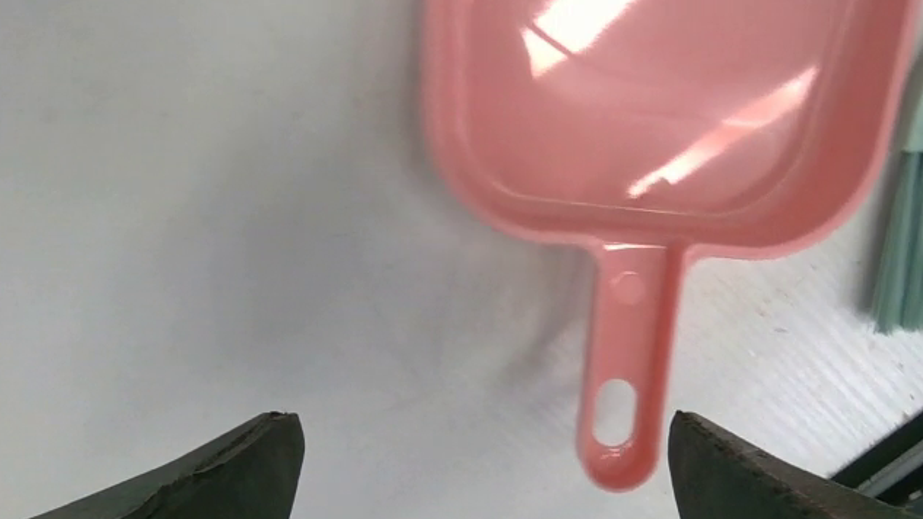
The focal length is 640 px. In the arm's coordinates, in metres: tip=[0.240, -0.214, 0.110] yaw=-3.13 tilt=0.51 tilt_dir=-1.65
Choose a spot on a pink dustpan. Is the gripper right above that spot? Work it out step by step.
Pink dustpan: at (658, 124)
Where the gripper would land: (474, 310)
Offset right in the picture ≈ 0.062 m
Offset up in the picture ≈ 0.065 m
Picture right, in the arm's axes = (cos(yaw), sin(yaw)) = (cos(-3.13), sin(-3.13)) = (-1.000, -0.012)
Picture up, in the arm's axes = (-sin(yaw), cos(yaw)) = (0.012, -1.000)
Move = offset right × picture right + offset up × picture up = 0.062 × (-1.000, -0.012) + 0.065 × (0.012, -1.000) = (-0.061, -0.066) m
Goal = tip + move = (0.240, -0.214) + (-0.061, -0.066) = (0.179, -0.280) m
Length of the move = √((-0.061)² + (-0.066)²) = 0.090 m
Lined up (within 0.02 m)? 0.090 ≥ 0.02, so no
